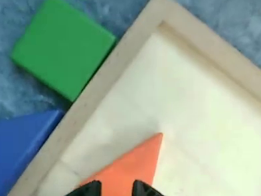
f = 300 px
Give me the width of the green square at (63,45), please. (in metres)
about 0.035 m
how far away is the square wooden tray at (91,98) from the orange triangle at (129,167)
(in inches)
about 1.4 in
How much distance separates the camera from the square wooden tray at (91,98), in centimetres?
about 13.6 cm
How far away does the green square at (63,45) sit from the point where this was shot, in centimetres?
about 13.3 cm
